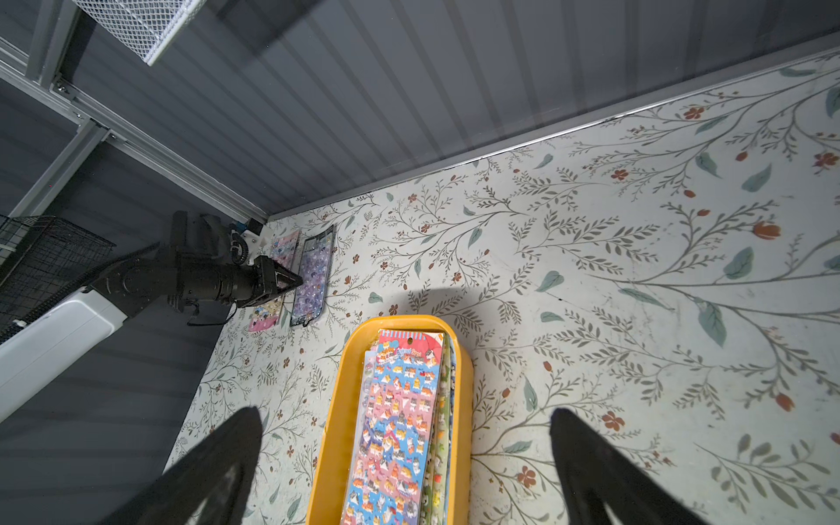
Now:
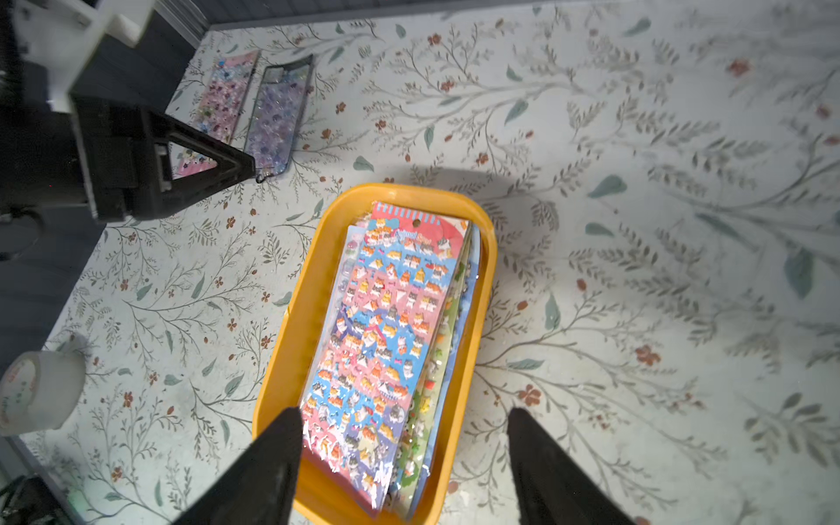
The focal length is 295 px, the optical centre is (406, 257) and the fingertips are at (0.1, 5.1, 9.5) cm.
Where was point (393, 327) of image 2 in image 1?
[403, 430]
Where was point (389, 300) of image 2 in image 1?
[397, 407]
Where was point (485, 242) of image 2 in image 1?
[459, 347]
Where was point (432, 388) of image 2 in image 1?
[440, 481]
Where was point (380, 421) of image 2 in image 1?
[401, 518]
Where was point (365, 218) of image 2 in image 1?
[376, 343]
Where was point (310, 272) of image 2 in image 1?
[339, 395]
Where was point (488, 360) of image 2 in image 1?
[488, 449]
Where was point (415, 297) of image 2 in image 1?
[415, 402]
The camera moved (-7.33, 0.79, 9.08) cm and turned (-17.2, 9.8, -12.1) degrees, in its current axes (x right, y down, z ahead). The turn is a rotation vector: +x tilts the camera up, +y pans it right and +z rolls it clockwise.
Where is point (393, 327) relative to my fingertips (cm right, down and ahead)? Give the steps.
Same point in image 1: (403, 430)
Lens distortion: small
With the camera's turn undone = (403, 430) rotated by (17.2, -9.8, 12.1) degrees = (331, 320)
Parallax in x = 331 - 393 = -62 px
Pixels from centre = 331 - 406 = -75 px
Depth = (focal length * move right - pixels from centre * move ahead) / parallax = (295 * (-7.33) - (-75) * 9.08) / (-62) = (-2162.35 - (-681)) / (-62) = -1481.35 / (-62) = 23.9 cm
Right of the camera: about -1.1 cm
Down from the camera: about 5.3 cm
Offset = (right, down, depth) - fingertips = (-1.1, 5.3, 23.9) - (0.1, 5.1, 9.5) = (-1.2, 0.2, 14.4) cm
Between the fingers? no
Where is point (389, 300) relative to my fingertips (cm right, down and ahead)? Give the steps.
Same point in image 1: (397, 407)
Lens distortion: small
With the camera's turn undone = (397, 407) rotated by (17.2, -9.8, 12.1) degrees = (329, 301)
Parallax in x = 329 - 389 = -60 px
Pixels from centre = 329 - 406 = -77 px
Depth = (focal length * move right - pixels from centre * move ahead) / parallax = (295 * (-7.33) - (-77) * 9.08) / (-60) = (-2162.35 - (-699.16)) / (-60) = -1463.19 / (-60) = 24.4 cm
Right of the camera: about -1.5 cm
Down from the camera: about 3.3 cm
Offset = (right, down, depth) - fingertips = (-1.5, 3.3, 24.4) - (0.1, 5.1, 9.5) = (-1.6, -1.8, 14.9) cm
Between the fingers? no
